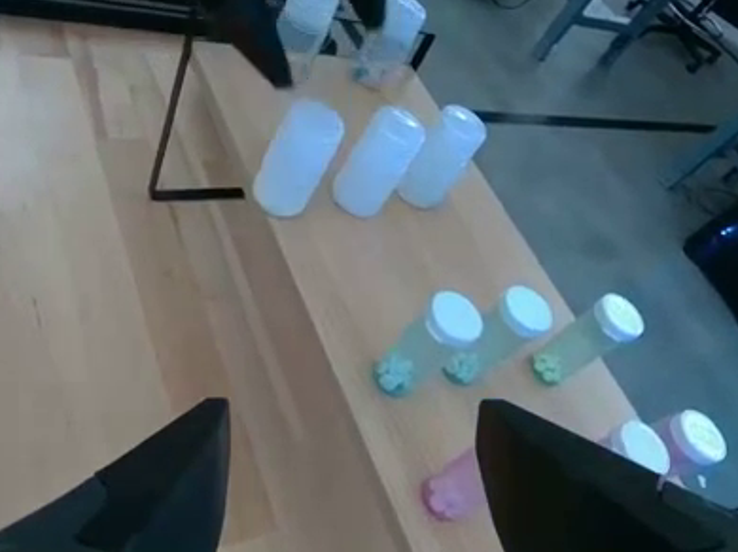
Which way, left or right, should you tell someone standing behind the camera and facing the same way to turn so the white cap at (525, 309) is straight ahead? Right
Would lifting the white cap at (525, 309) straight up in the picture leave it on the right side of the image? Yes
